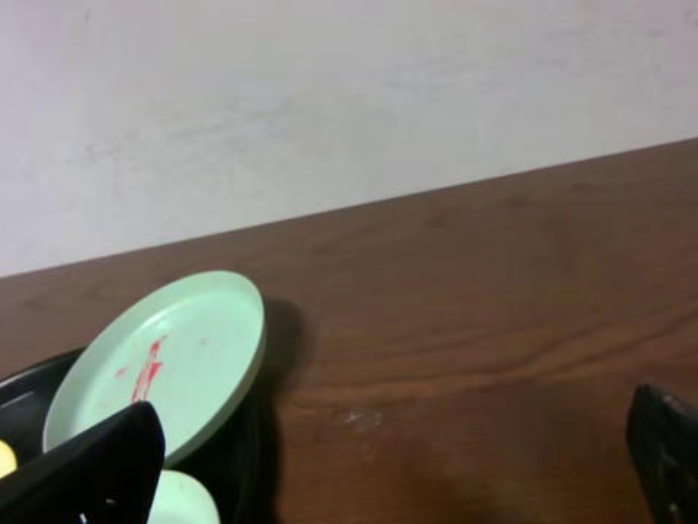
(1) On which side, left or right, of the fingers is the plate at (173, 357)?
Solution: left
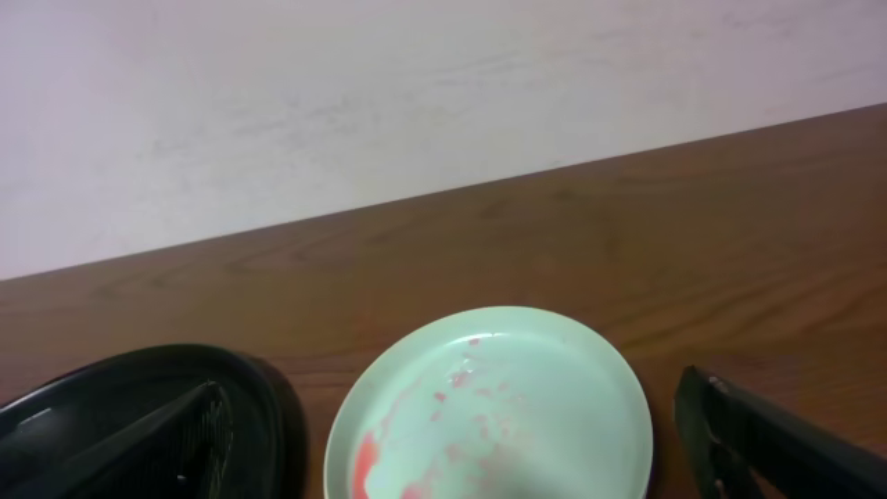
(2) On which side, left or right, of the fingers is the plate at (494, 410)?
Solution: right
